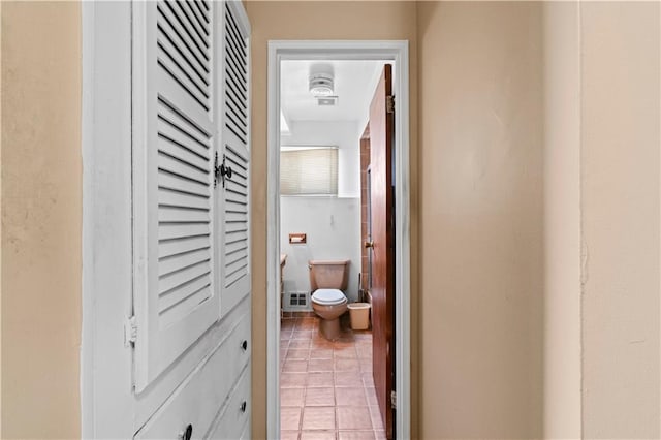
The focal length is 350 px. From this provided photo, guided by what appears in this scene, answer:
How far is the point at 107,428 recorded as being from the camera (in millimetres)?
591

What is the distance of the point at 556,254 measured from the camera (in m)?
0.63

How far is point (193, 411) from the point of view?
93 cm

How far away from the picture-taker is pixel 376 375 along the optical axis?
2361 millimetres

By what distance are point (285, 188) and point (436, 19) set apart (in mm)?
3232

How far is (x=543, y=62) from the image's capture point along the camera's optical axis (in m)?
0.67

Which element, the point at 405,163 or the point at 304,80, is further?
the point at 304,80

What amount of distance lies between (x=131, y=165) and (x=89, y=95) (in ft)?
0.43

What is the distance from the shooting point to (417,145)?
166cm

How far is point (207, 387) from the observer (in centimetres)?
104

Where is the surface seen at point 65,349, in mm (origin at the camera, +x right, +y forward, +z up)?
(-397, 529, -194)

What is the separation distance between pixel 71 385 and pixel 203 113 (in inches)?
28.5

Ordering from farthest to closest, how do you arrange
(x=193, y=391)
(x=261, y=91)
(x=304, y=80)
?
(x=304, y=80), (x=261, y=91), (x=193, y=391)

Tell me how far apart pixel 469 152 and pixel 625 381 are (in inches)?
26.5

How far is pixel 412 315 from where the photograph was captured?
1.68m

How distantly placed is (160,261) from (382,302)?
152 cm

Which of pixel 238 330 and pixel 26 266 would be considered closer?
pixel 26 266

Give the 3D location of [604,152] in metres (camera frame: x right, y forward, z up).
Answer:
(0.43, 0.56, 0.11)

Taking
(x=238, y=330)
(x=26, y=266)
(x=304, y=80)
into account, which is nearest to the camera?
(x=26, y=266)

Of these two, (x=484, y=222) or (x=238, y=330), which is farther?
(x=238, y=330)

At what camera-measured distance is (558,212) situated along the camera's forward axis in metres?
0.62

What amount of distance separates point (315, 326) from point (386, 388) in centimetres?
219

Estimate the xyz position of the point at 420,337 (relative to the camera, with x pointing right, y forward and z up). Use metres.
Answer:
(0.42, 1.63, -0.54)
